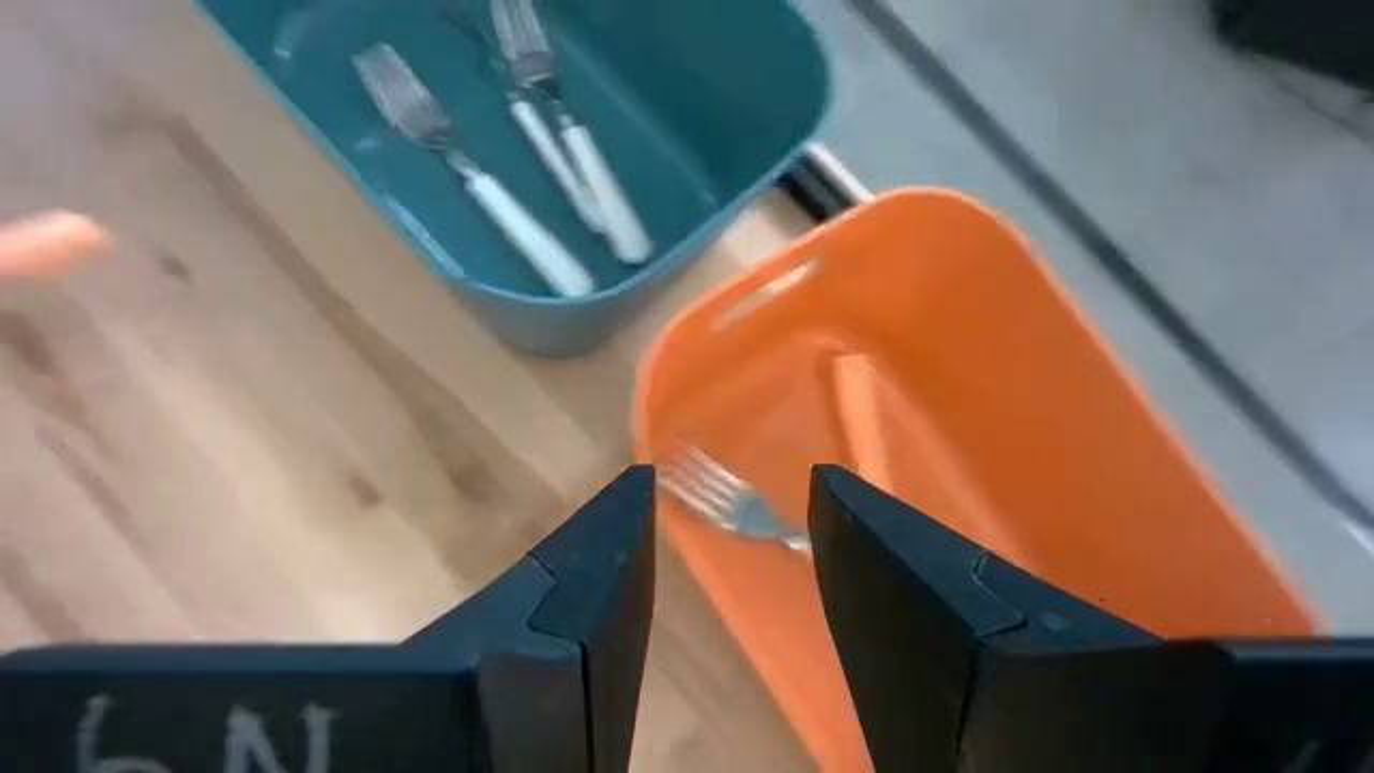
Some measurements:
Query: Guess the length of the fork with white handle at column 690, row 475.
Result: Approximately 78 mm.
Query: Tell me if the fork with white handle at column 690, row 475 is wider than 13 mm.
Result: Yes.
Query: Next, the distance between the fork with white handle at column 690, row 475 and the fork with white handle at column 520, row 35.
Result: Approximately 264 mm.
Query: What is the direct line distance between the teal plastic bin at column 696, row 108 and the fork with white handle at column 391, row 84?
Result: Approximately 161 mm.
